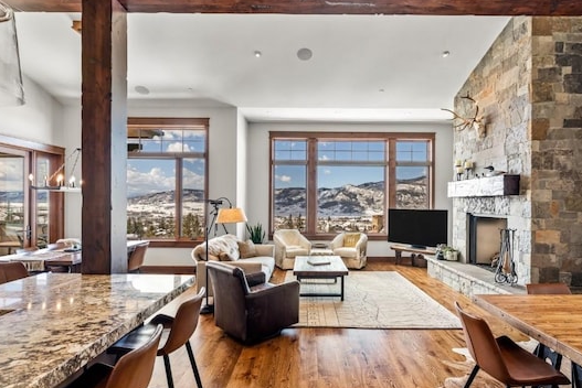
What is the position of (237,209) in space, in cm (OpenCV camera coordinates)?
(-75, 24, 504)

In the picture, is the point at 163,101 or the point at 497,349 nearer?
the point at 497,349

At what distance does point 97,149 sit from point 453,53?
5.18m

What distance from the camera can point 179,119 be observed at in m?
7.16

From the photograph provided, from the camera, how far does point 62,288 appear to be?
2.02 metres

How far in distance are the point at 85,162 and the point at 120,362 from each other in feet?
5.68

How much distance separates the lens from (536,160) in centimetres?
426

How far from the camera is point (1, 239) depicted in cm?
582

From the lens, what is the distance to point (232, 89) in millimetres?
6522

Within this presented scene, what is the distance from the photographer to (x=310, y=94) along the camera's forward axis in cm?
659

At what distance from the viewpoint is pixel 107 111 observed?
98.2 inches

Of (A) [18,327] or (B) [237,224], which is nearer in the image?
(A) [18,327]

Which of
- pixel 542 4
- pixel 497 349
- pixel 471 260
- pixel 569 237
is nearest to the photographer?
pixel 497 349

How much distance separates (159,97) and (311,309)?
16.6 feet

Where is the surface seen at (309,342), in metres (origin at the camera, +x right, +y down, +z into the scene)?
(0.20, 1.53, 3.56)

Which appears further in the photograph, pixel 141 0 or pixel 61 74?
pixel 61 74

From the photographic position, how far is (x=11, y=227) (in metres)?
6.05

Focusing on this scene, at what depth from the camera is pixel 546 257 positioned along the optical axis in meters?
4.21

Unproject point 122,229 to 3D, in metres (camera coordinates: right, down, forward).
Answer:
(-1.23, 0.27, 2.61)

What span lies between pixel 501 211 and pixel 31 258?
6186mm

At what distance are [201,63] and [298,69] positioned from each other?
1569mm

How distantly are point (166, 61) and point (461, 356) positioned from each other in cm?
570

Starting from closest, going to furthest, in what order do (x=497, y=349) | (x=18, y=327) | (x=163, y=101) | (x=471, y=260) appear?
(x=18, y=327), (x=497, y=349), (x=471, y=260), (x=163, y=101)
